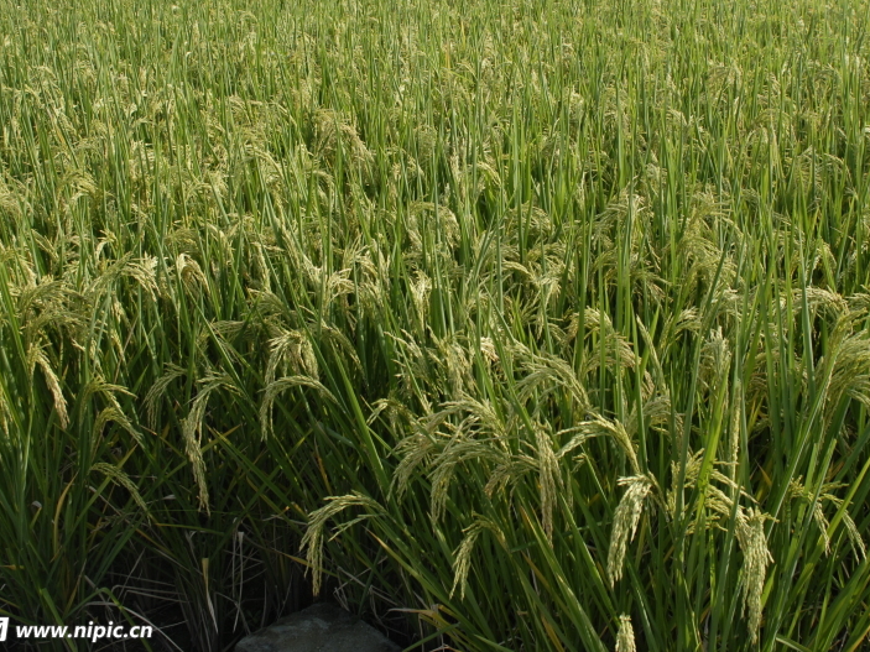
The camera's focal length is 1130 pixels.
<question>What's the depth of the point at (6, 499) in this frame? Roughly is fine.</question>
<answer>1.4m</answer>
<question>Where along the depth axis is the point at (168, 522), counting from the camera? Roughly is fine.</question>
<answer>1.4m</answer>
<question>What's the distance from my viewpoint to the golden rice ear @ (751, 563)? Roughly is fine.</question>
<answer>1.3m</answer>
